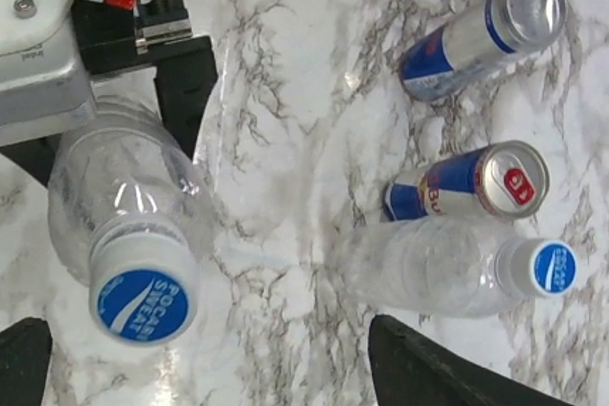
In the pointing direction, the distance still to close between the jaws and the blue-and-silver can located at 477,41 is 28cm.
The blue cap located at 144,304 sits 15cm from the camera.
The left/right gap between the gripper fingers and the blue-and-silver can located at 477,41 measures 18cm right.
